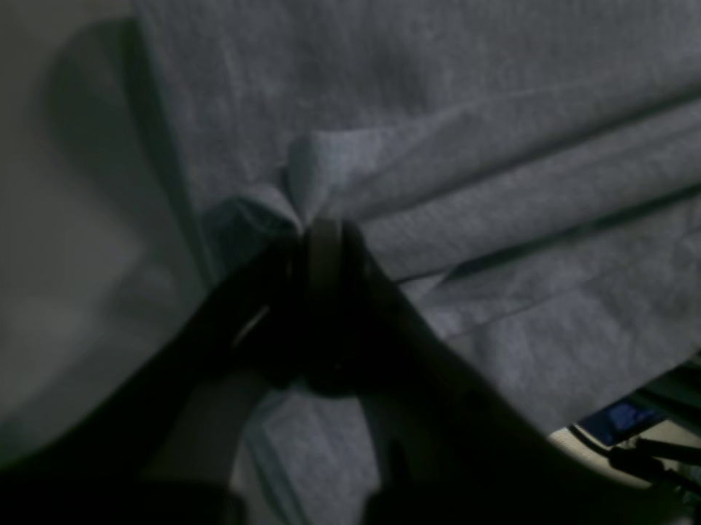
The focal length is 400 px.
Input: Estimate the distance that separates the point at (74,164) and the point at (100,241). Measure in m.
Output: About 0.024 m.
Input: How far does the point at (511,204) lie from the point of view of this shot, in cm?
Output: The point at (511,204) sits about 15.5 cm away.
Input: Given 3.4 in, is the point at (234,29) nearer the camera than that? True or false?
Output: False
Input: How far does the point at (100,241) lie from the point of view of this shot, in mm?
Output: Roughly 120 mm from the viewpoint.
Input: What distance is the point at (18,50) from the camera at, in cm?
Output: Somewhere near 10.3 cm.
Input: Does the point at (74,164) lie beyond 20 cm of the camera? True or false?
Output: False
